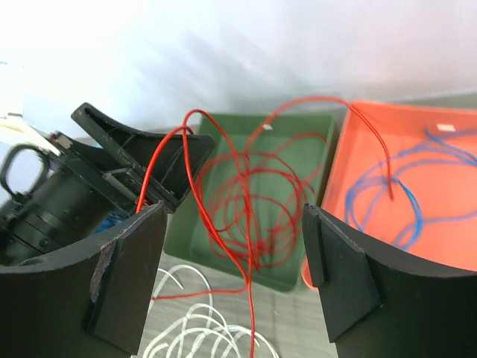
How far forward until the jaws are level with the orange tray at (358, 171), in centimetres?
15
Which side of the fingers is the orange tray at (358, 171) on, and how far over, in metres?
0.14 to the right
